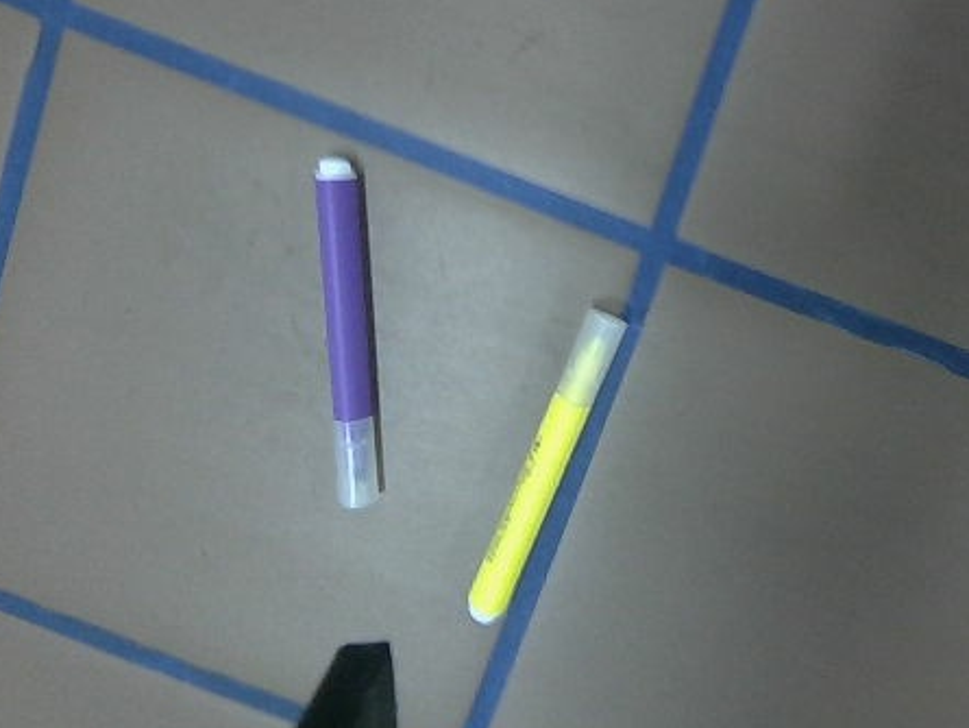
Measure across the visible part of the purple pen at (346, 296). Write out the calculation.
Real size ≈ 13.7 cm
Edge pixels: (336, 157), (362, 507)
Apparent size = sqrt((362 - 336)^2 + (507 - 157)^2) = 351 px
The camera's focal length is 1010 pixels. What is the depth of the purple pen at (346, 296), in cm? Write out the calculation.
Depth = focal length * real size / apparent size = 1010 * 13.7 / 351 = 39.4 cm
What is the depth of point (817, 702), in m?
0.415
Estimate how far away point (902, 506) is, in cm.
39.9
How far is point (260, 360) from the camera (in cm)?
39.9
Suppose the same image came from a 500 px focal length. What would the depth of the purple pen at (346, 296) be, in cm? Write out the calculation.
Depth = focal length * real size / apparent size = 500 * 13.7 / 351 = 19.5 cm
